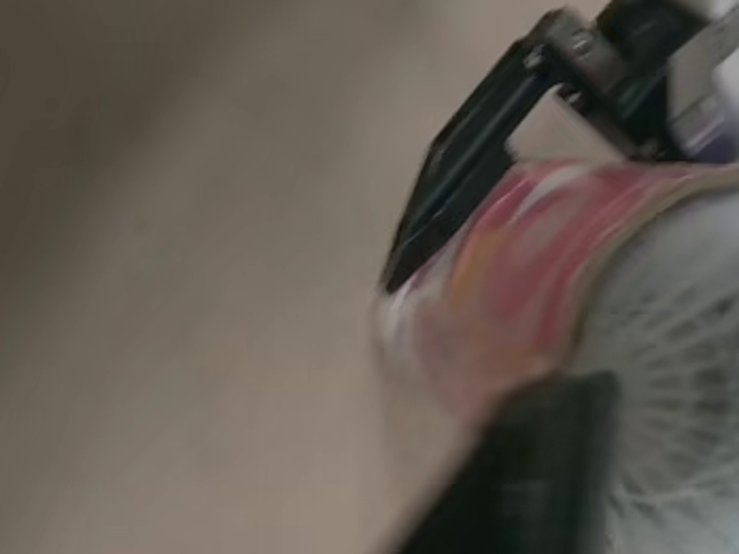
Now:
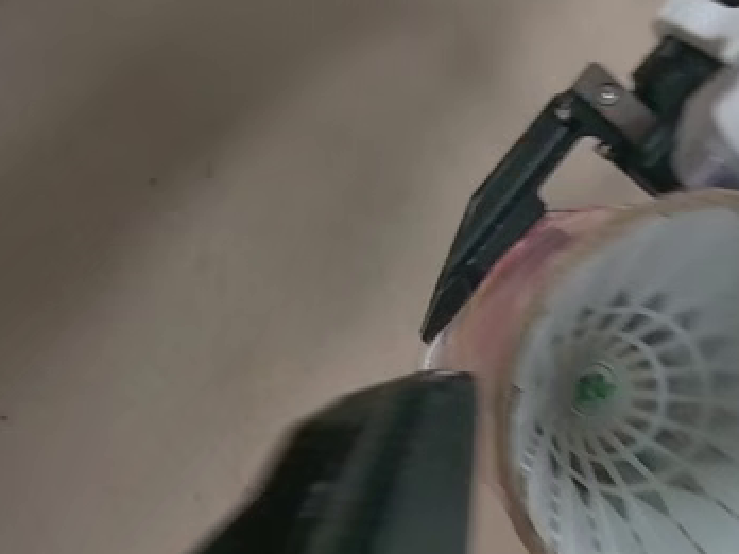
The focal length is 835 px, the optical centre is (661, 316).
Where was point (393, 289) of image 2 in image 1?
[347, 250]
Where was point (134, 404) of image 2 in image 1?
[89, 385]
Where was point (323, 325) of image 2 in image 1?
[279, 291]
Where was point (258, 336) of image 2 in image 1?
[212, 306]
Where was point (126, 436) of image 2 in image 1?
[84, 420]
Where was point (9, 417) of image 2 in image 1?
out of view
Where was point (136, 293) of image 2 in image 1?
[78, 267]
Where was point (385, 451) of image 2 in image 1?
on the gripper
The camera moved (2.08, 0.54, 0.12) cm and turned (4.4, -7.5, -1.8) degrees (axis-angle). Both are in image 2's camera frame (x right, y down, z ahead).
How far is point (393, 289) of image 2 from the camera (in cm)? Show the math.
Match in image 1: (347, 250)
Lens distortion: small
Corrected for the turn = (347, 250) rotated by (-4.4, 7.5, 1.8) degrees = (469, 308)
Parallax in x = 469 - 393 = 76 px
Pixels from centre = 469 - 661 = -192 px
Depth = (focal length * move right - pixels from centre * move ahead) / parallax = (835 * 2.08 - (-192) * 0.12) / 76 = (1736.8 - (-23.04)) / 76 = 1759.84 / 76 = 23.2 cm
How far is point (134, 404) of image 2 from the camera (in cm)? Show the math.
Match in image 1: (89, 385)
Lens distortion: too large to triangulate
Depth by eye ~ 18.7 cm
